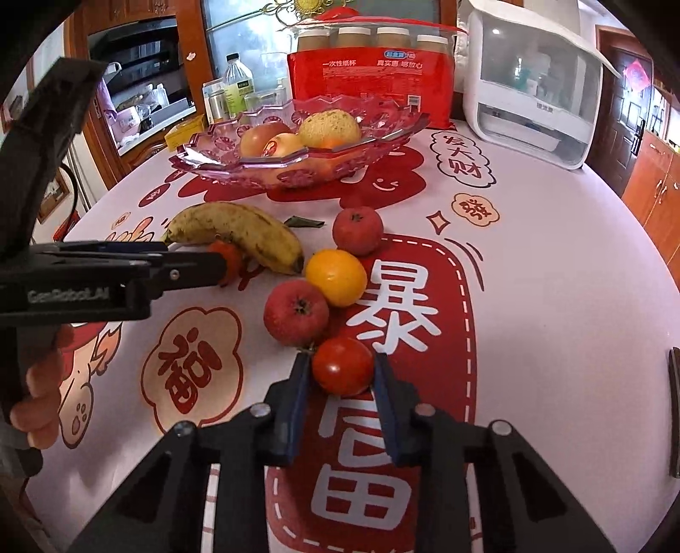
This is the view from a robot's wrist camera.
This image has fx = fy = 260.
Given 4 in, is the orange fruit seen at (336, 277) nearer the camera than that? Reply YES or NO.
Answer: NO
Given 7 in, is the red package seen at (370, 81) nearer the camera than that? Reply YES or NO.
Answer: NO
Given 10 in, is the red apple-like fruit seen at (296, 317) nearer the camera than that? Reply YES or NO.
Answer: YES
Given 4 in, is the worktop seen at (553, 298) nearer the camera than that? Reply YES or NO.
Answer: NO
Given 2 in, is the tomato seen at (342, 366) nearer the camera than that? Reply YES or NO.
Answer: NO
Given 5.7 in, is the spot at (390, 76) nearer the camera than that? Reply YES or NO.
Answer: NO
